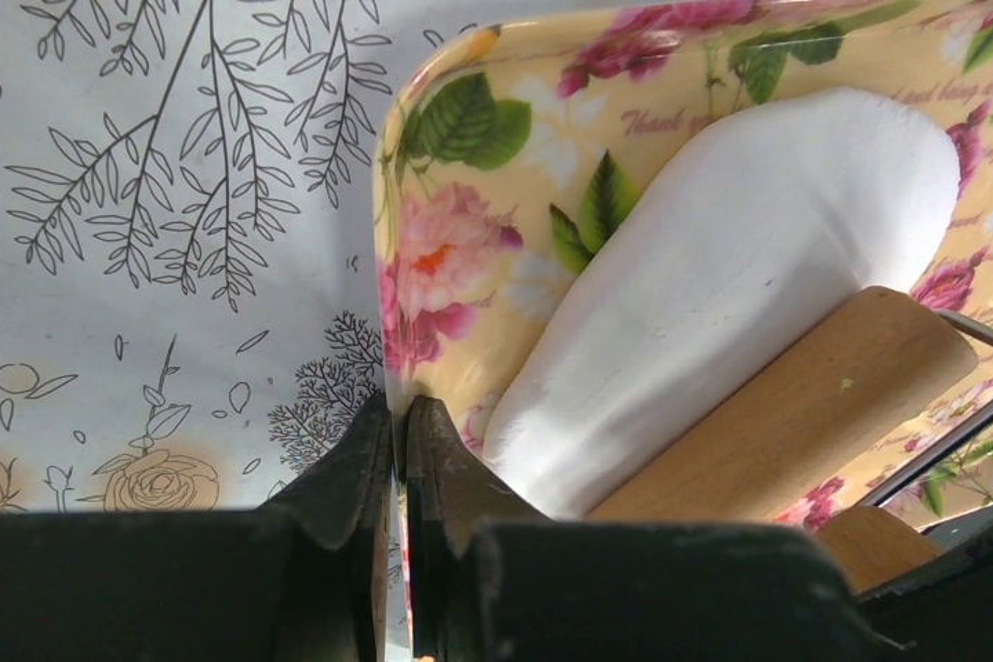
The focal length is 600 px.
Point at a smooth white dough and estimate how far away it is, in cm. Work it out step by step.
Location: (795, 207)
Edge pixels: (485, 431), (931, 122)
Size in the image = sqrt((931 - 485)^2 + (431 - 122)^2) = 543 px
True size: about 13.6 cm
Distance = focal length * true size / size in the image = 600 * 13.6 / 543 = 15.0 cm
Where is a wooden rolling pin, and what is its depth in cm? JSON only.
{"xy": [880, 359], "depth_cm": 14.3}
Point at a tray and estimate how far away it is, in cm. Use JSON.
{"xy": [571, 95], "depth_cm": 12.1}
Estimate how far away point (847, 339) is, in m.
0.15
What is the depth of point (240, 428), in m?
0.14
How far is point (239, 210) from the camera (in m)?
0.11
